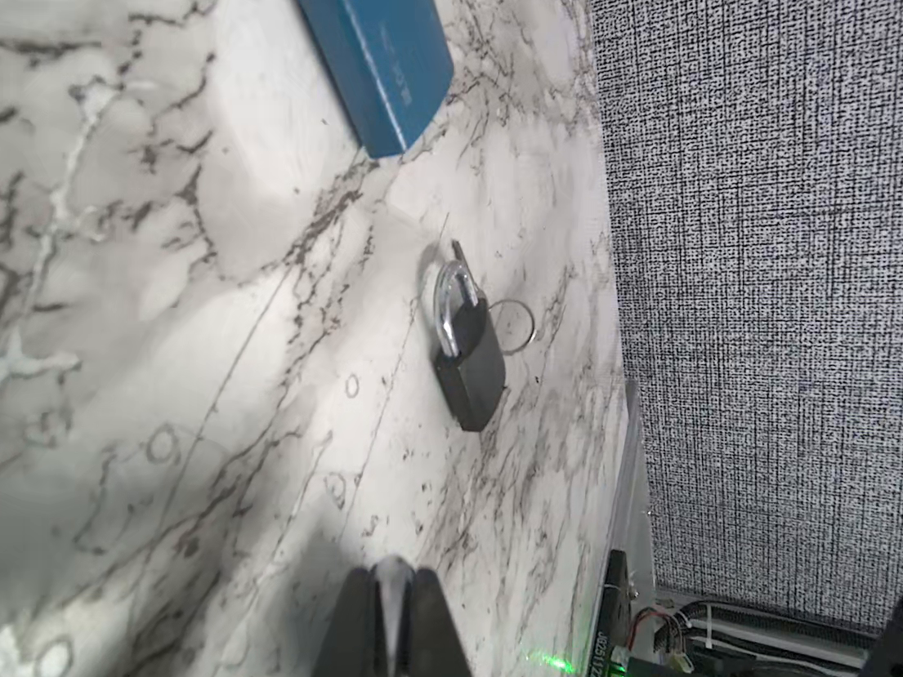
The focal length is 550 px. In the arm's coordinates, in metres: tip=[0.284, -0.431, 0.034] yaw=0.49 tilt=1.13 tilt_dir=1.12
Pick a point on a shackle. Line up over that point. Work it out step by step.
Shackle: pixel (392, 600)
Spot straight below the gripper: (268, 574)
Offset right in the picture ~ -0.007 m (as if seen from straight overhead; perspective puts the point's pixel right of the landing spot)
Offset up in the picture ~ 0.005 m (as if seen from straight overhead; perspective puts the point's pixel below the landing spot)
Picture right, in the arm's axes = (cos(yaw), sin(yaw)) = (cos(0.49), sin(0.49)) = (0.882, 0.471)
Picture up, in the arm's axes = (-sin(yaw), cos(yaw)) = (-0.471, 0.882)
Move = offset right * picture right + offset up * picture up = -0.007 * (0.882, 0.471) + 0.005 * (-0.471, 0.882) = (-0.009, 0.001) m
Target = tip + move = (0.284, -0.431) + (-0.009, 0.001) = (0.275, -0.430) m
Length of the move = sqrt((-0.009)**2 + 0.001**2) = 0.009 m
Already lined up (within 0.02 m)? 0.009 < 0.02, so yes
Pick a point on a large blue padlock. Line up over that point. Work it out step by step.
Large blue padlock: pixel (376, 39)
Spot straight below the gripper: (268, 574)
Offset right in the picture ~ 0.014 m
Offset up in the picture ~ 0.105 m
Picture right, in the arm's axes = (cos(yaw), sin(yaw)) = (cos(0.49), sin(0.49)) = (0.882, 0.471)
Picture up, in the arm's axes = (-sin(yaw), cos(yaw)) = (-0.471, 0.882)
Move = offset right * picture right + offset up * picture up = 0.014 * (0.882, 0.471) + 0.105 * (-0.471, 0.882) = (-0.037, 0.099) m
Target = tip + move = (0.284, -0.431) + (-0.037, 0.099) = (0.247, -0.332) m
Length of the move = sqrt((-0.037)**2 + 0.099**2) = 0.106 m
Already lined up (within 0.02 m)? 0.106 >= 0.02, so no
